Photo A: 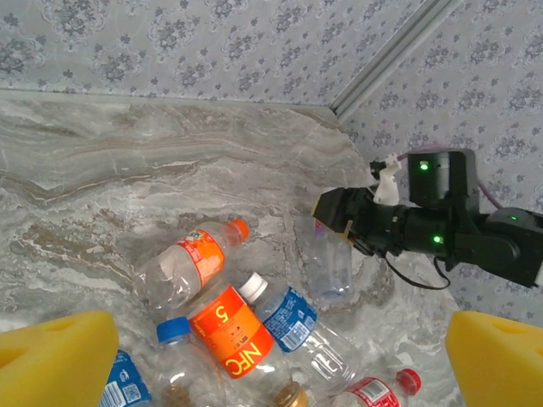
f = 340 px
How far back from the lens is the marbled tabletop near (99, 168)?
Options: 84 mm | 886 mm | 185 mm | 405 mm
405 mm

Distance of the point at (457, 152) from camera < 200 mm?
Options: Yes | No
No

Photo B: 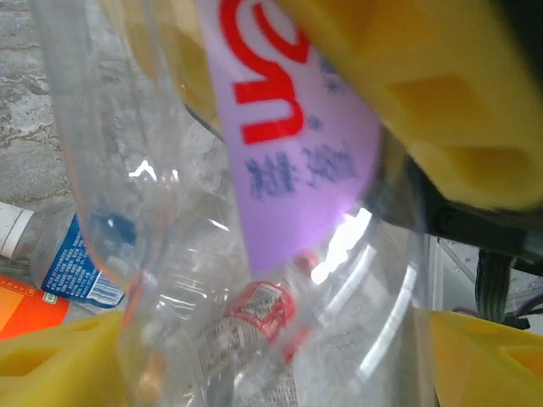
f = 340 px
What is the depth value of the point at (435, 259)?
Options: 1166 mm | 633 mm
633 mm

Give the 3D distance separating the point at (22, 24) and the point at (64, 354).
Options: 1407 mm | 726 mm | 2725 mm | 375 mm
375 mm

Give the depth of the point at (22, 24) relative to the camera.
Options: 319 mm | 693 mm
319 mm

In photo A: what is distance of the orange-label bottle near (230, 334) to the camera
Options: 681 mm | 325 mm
325 mm

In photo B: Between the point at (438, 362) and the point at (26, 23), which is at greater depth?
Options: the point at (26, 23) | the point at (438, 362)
the point at (26, 23)

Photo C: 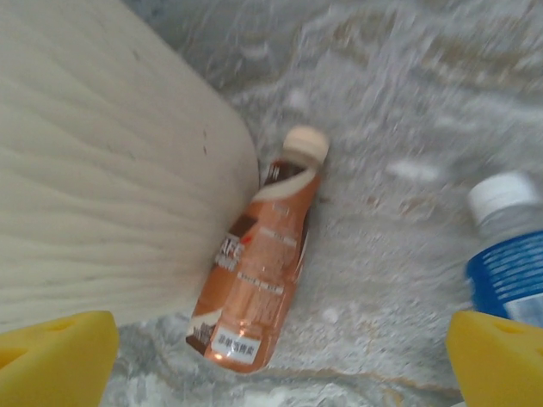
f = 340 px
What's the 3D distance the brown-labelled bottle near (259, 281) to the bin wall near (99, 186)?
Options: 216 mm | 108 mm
108 mm

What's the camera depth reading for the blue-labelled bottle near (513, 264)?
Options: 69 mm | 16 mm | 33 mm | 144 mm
144 mm

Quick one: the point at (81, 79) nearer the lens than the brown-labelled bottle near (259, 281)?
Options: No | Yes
Yes

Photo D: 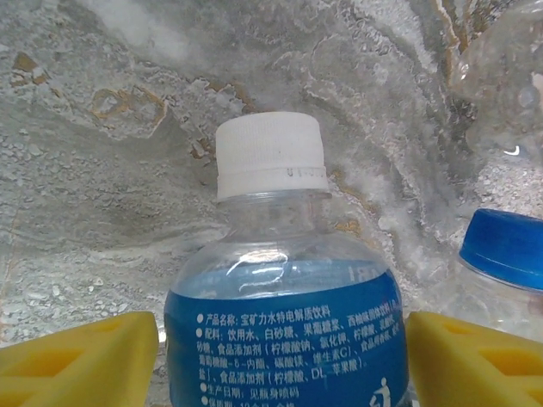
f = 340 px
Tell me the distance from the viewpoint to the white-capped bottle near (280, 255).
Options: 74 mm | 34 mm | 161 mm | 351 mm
74 mm

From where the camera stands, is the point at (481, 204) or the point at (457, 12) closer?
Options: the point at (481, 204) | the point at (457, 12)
the point at (457, 12)

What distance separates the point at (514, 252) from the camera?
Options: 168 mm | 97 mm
97 mm

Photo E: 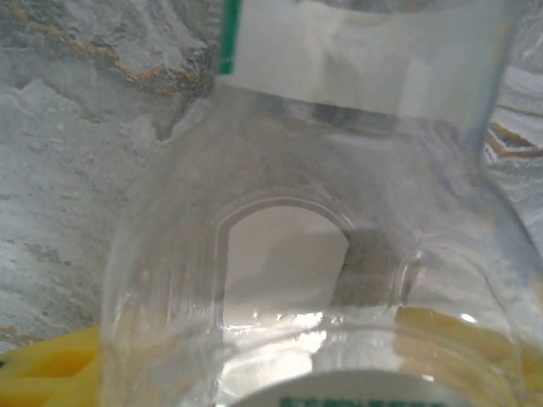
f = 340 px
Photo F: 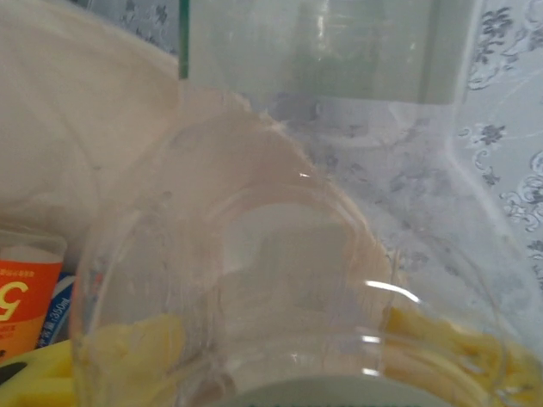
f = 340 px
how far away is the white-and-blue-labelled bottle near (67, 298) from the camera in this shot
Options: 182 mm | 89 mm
182 mm

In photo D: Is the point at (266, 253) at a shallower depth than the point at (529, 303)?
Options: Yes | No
Yes

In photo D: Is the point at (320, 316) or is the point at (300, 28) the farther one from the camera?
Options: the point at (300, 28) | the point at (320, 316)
the point at (300, 28)

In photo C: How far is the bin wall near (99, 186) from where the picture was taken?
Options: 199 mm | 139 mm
139 mm

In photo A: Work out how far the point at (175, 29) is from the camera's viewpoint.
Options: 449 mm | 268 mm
449 mm

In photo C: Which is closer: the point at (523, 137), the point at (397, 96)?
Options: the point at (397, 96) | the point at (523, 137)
the point at (523, 137)

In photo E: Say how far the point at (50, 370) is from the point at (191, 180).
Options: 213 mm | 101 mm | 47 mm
47 mm

